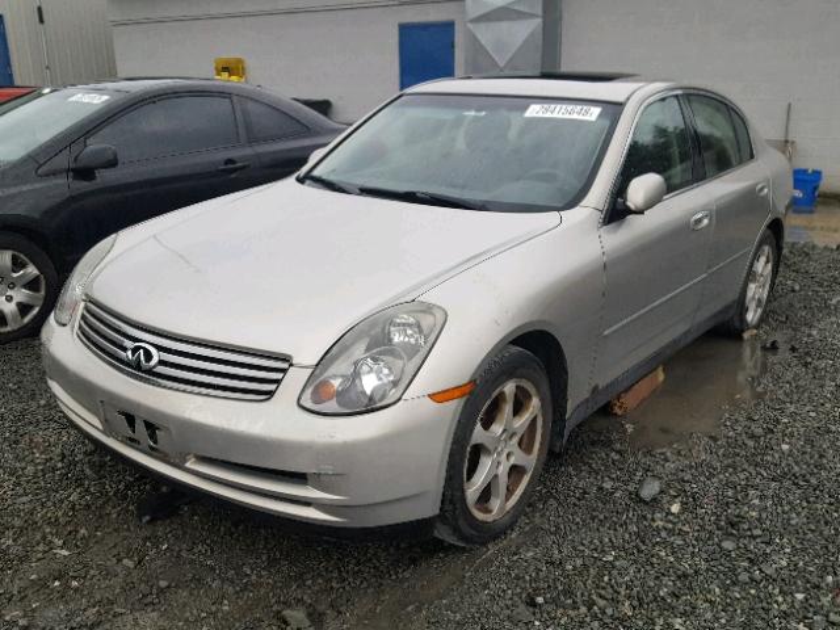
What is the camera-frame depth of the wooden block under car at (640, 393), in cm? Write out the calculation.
Opposite edges: (610, 412), (665, 372)
Actual size across the line of sight ≈ 33.3 cm
Apparent size = √((665 - 610)² + (412 - 372)²) = 68 px
Focal length ≈ 830 px
Depth = focal length · actual size / apparent size = 830 · 33.3 / 68 = 406.5 cm
